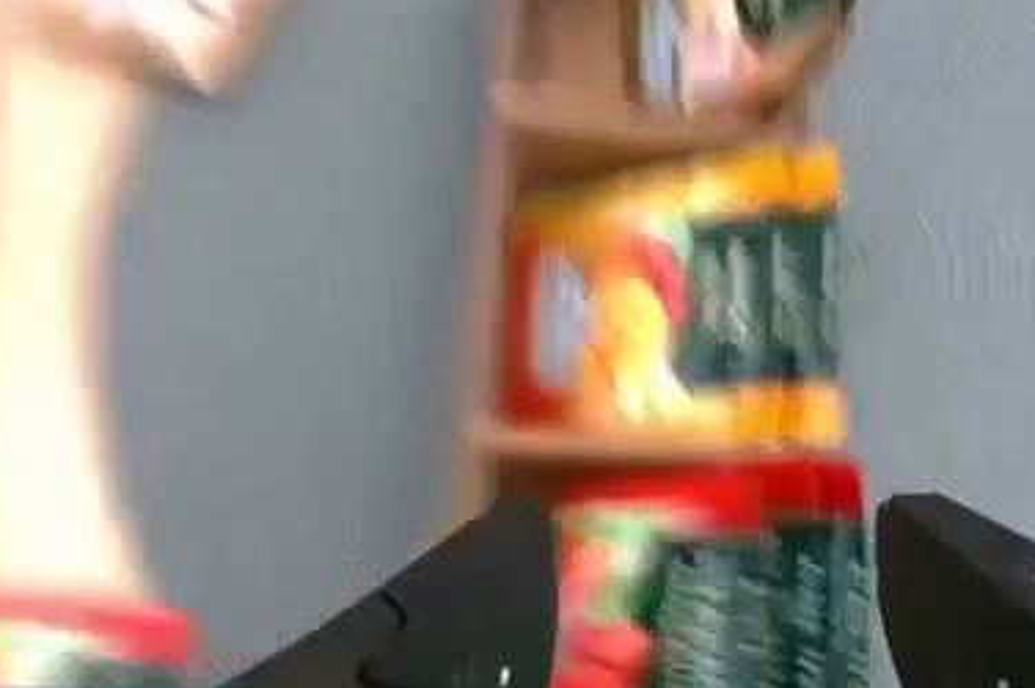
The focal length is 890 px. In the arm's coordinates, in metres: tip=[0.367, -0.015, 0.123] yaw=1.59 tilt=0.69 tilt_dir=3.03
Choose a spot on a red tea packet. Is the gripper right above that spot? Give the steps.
Red tea packet: pixel (695, 637)
Spot straight below the gripper: (647, 563)
Gap right in the picture ≈ 0.009 m
Gap up in the picture ≈ -0.013 m
Picture right, in the arm's axes = (cos(yaw), sin(yaw)) = (cos(1.59), sin(1.59)) = (-0.019, 1.000)
Picture up, in the arm's axes = (-sin(yaw), cos(yaw)) = (-1.000, -0.019)
Move = gap right * picture right + gap up * picture up = 0.009 * (-0.019, 1.000) + (-0.013) * (-1.000, -0.019) = (0.013, 0.009) m
Goal = tip + move = (0.367, -0.015) + (0.013, 0.009) = (0.380, -0.006) m
Distance to move = sqrt(0.013^2 + 0.009^2) = 0.016 m
Lined up (within 0.02 m)? 0.016 < 0.02, so yes
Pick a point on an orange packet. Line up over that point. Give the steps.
Orange packet: pixel (678, 298)
Spot straight below the gripper: (647, 563)
Gap right in the picture ≈ 0.006 m
Gap up in the picture ≈ 0.055 m
Picture right, in the arm's axes = (cos(yaw), sin(yaw)) = (cos(1.59), sin(1.59)) = (-0.019, 1.000)
Picture up, in the arm's axes = (-sin(yaw), cos(yaw)) = (-1.000, -0.019)
Move = gap right * picture right + gap up * picture up = 0.006 * (-0.019, 1.000) + 0.055 * (-1.000, -0.019) = (-0.055, 0.005) m
Goal = tip + move = (0.367, -0.015) + (-0.055, 0.005) = (0.312, -0.010) m
Distance to move = sqrt((-0.055)^2 + 0.005^2) = 0.055 m
Lined up to begin with (within 0.02 m)? 0.055 >= 0.02, so no
